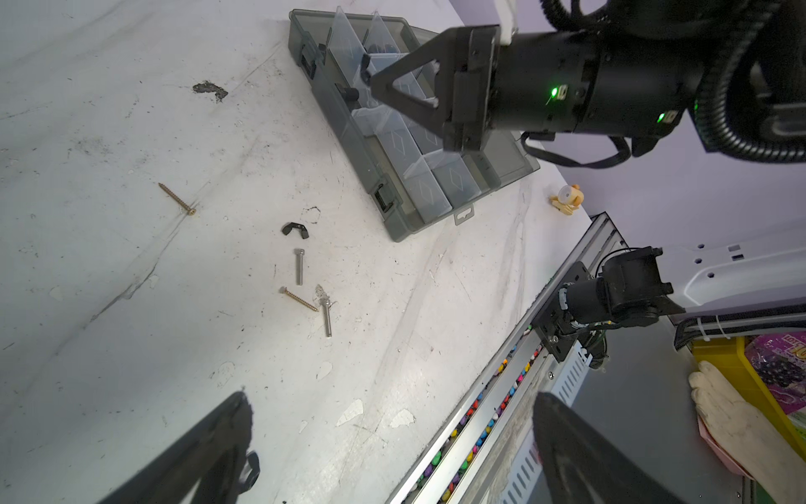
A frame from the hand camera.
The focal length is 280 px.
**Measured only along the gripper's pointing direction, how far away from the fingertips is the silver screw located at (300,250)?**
The silver screw located at (300,250): 20.8 cm.

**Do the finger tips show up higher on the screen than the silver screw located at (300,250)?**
No.

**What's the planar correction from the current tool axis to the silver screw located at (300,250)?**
Go 9.8 cm left and 5.0 cm down.

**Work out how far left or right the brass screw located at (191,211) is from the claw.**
My estimate is 18.9 cm left.

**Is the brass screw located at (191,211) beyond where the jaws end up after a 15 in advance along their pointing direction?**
No.

